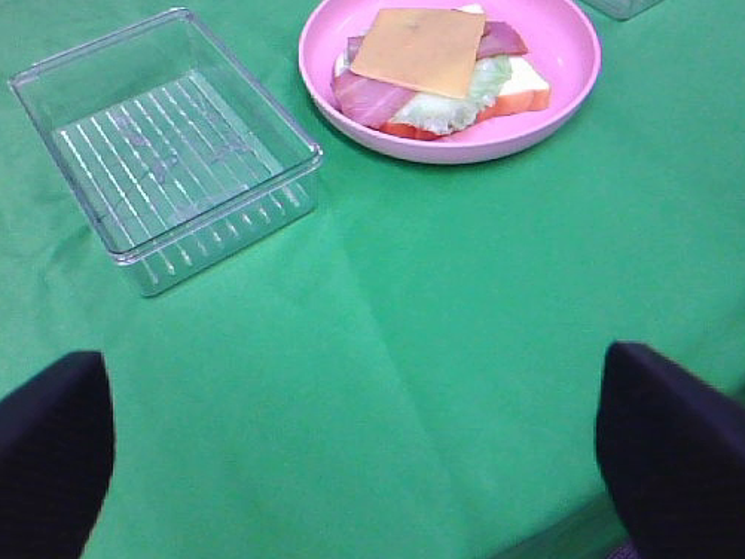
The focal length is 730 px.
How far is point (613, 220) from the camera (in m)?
0.45
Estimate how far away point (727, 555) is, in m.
0.09
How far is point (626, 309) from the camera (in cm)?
41.0
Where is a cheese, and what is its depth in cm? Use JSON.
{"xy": [417, 48], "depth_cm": 51.2}
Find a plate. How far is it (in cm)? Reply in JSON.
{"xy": [555, 28], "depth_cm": 54.9}
